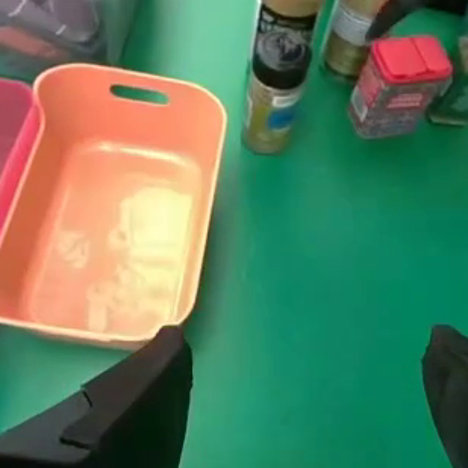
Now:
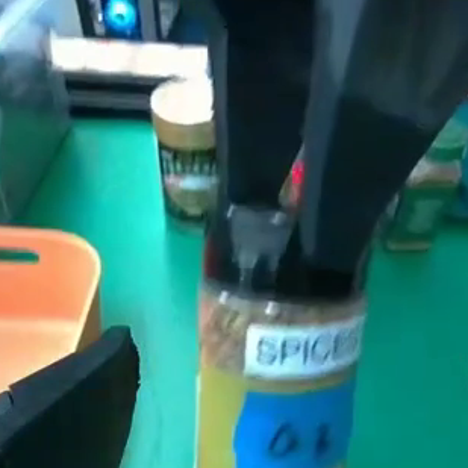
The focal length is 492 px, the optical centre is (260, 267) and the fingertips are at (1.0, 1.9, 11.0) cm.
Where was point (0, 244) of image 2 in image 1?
[138, 85]
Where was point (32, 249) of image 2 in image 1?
[163, 92]
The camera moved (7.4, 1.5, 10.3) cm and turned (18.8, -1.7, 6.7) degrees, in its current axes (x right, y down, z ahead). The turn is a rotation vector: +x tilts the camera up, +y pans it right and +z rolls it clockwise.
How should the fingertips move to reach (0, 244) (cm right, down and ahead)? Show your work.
In image 1: (138, 85)
Lens distortion: small
Without the rotation = (138, 85) rotated by (-18.8, 1.7, -6.7) degrees = (150, 268)
Shift in x = 150 - 0 = 150 px
Pixels from centre = 150 - 260 = -110 px
Depth = (focal length * move right - pixels from centre * move ahead) / shift = (492 * 7.4 - (-110) * 10.3) / 150 = (3640.8 - (-1133)) / 150 = 4773.8 / 150 = 31.8 cm
Right of the camera = (x - centre x) * depth / focal length = (0 - 260) * 31.8 / 492 = -16.8 cm
Down from the camera = (y - centre y) * depth / focal length = (244 - 267) * 31.8 / 492 = -1.5 cm
Offset = (right, down, depth) - fingertips = (-16.8, -1.5, 31.8) - (1.0, 1.9, 11.0) = (-17.8, -3.4, 20.8) cm
Between the fingers? no
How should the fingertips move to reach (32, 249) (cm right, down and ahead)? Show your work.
In image 1: (163, 92)
Lens distortion: small
Without the rotation = (163, 92) rotated by (-18.8, 1.7, -6.7) degrees = (174, 271)
Shift in x = 174 - 32 = 142 px
Pixels from centre = 174 - 260 = -86 px
Depth = (focal length * move right - pixels from centre * move ahead) / shift = (492 * 7.4 - (-86) * 10.3) / 142 = (3640.8 - (-885.8)) / 142 = 4526.6 / 142 = 31.9 cm
Right of the camera = (x - centre x) * depth / focal length = (32 - 260) * 31.9 / 492 = -14.8 cm
Down from the camera = (y - centre y) * depth / focal length = (249 - 267) * 31.9 / 492 = -1.2 cm
Offset = (right, down, depth) - fingertips = (-14.8, -1.2, 31.9) - (1.0, 1.9, 11.0) = (-15.8, -3.1, 20.9) cm
Between the fingers? no
